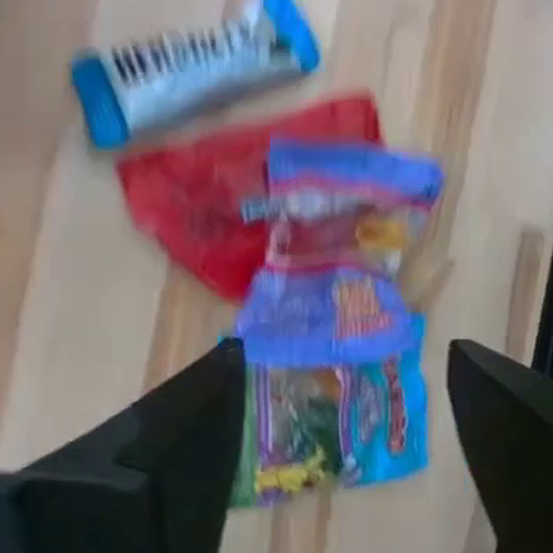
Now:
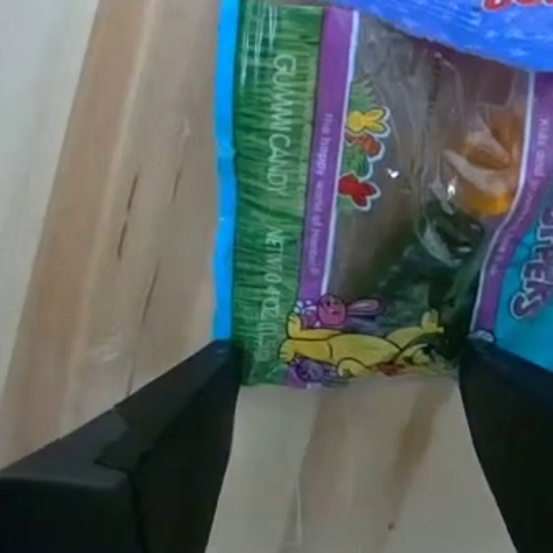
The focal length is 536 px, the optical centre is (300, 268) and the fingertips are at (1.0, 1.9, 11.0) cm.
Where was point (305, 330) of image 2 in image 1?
[263, 472]
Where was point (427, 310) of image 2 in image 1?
[318, 448]
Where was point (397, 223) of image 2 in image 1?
[297, 409]
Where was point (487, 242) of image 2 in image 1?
[337, 413]
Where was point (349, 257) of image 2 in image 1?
[279, 437]
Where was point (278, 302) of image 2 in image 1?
[248, 462]
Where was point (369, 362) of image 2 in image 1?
[297, 483]
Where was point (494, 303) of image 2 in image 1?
[345, 443]
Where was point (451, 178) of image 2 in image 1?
[315, 393]
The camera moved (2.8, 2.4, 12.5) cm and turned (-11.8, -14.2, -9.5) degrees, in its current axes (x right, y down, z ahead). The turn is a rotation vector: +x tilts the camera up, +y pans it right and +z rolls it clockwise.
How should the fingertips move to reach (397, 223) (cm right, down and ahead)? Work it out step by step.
In image 1: (297, 409)
Lens distortion: small
Without the rotation = (297, 409) rotated by (11.8, 14.2, 9.5) degrees = (416, 306)
Parallax in y = 306 - 223 = 83 px
Pixels from centre = 306 - 268 = 38 px
Depth = (focal length * move down - pixels from centre * move ahead) / parallax = (536 * 2.4 - 38 * 12.5) / 83 = (1286.4 - 475) / 83 = 811.4 / 83 = 9.8 cm
Right of the camera = (x - centre x) * depth / focal length = (397 - 300) * 9.8 / 536 = 1.8 cm
Down from the camera = (y - centre y) * depth / focal length = (223 - 268) * 9.8 / 536 = -0.8 cm
From the fingertips = (right, down, depth) - fingertips = (1.8, -0.8, 9.8) - (1.0, 1.9, 11.0) = (0.8, -2.7, -1.2) cm
Is that point where the fingertips would close? no
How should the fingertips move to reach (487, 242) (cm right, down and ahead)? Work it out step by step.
In image 1: (337, 413)
Lens distortion: small
Without the rotation = (337, 413) rotated by (11.8, 14.2, 9.5) degrees = (456, 318)
Parallax in y = 318 - 242 = 76 px
Pixels from centre = 318 - 268 = 50 px
Depth = (focal length * move down - pixels from centre * move ahead) / parallax = (536 * 2.4 - 50 * 12.5) / 76 = (1286.4 - 625) / 76 = 661.4 / 76 = 8.7 cm
Right of the camera = (x - centre x) * depth / focal length = (487 - 300) * 8.7 / 536 = 3.0 cm
Down from the camera = (y - centre y) * depth / focal length = (242 - 268) * 8.7 / 536 = -0.4 cm
From the fingertips = (right, down, depth) - fingertips = (3.0, -0.4, 8.7) - (1.0, 1.9, 11.0) = (2.0, -2.3, -2.3) cm
Is that point where the fingertips would close? no
